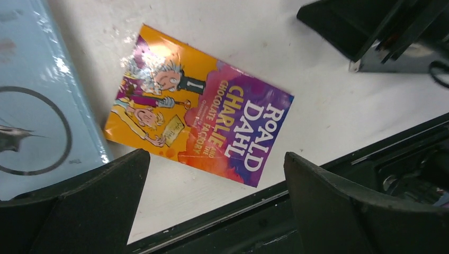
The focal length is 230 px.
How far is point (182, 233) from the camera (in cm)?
33.4
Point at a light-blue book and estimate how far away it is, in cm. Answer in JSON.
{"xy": [53, 147], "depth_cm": 23.1}
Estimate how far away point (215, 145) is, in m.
0.282
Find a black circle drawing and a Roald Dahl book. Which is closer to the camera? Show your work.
Black circle drawing: pixel (17, 89), depth ~ 20.9 cm
Roald Dahl book: pixel (197, 112), depth ~ 26.8 cm
Compare the depths: 20.9 < 26.8
Closer: black circle drawing
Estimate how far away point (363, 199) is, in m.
0.072
